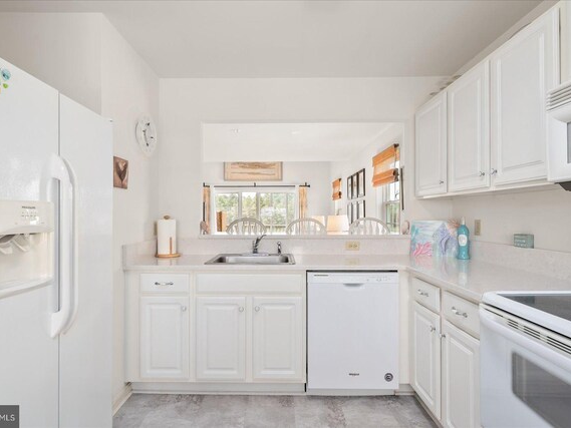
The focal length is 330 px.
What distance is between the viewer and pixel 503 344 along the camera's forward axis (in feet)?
3.76

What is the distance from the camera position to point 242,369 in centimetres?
214

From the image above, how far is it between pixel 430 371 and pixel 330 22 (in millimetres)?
2095

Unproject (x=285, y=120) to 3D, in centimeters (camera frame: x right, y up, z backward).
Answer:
(0, 78, -278)

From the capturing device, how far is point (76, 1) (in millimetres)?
1775

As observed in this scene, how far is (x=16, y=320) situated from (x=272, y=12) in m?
1.90

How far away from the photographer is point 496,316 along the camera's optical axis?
46.1 inches

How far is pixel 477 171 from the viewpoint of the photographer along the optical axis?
1883 mm

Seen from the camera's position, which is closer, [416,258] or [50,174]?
[50,174]

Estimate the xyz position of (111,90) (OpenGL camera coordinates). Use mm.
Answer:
(-1053, 748, -1968)

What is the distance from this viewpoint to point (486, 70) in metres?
1.79

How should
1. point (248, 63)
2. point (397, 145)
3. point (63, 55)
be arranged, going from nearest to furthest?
point (63, 55) → point (248, 63) → point (397, 145)

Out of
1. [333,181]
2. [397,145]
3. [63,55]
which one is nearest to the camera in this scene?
[63,55]

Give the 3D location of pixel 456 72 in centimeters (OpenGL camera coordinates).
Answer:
(136, 113, -271)

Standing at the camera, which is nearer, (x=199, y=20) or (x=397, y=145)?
(x=199, y=20)

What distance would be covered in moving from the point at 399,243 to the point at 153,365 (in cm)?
204

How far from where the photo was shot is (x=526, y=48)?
4.95 feet

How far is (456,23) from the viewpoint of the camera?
205 centimetres

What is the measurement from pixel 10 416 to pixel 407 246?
257 cm

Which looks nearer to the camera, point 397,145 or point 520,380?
point 520,380

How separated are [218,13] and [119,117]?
0.88 meters

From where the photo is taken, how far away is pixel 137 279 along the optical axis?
214cm

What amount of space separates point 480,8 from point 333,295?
1.86m
